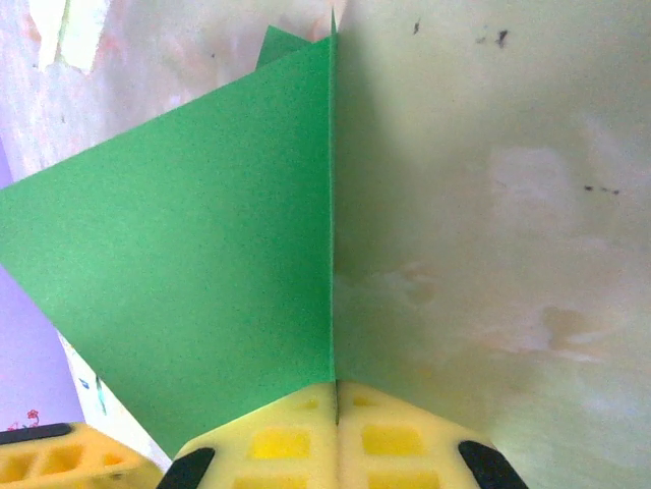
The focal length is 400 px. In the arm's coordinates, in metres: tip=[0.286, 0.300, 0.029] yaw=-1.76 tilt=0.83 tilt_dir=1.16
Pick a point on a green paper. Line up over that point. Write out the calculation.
Green paper: at (173, 247)
Spot straight below the gripper: (379, 373)
Offset right in the image ≈ -0.032 m
Offset up in the image ≈ 0.036 m
Image right, in the arm's axes = (cos(yaw), sin(yaw)) = (cos(-1.76), sin(-1.76)) = (-0.188, -0.982)
Image up, in the arm's axes = (-sin(yaw), cos(yaw)) = (0.982, -0.188)
Move = offset right · image right + offset up · image up = -0.032 · (-0.188, -0.982) + 0.036 · (0.982, -0.188) = (0.041, 0.025) m
Goal = tip + move = (0.286, 0.300) + (0.041, 0.025) = (0.327, 0.325) m
Length of the move = √(0.041² + 0.025²) = 0.048 m
Already lined up (within 0.02 m)? 0.048 ≥ 0.02, so no
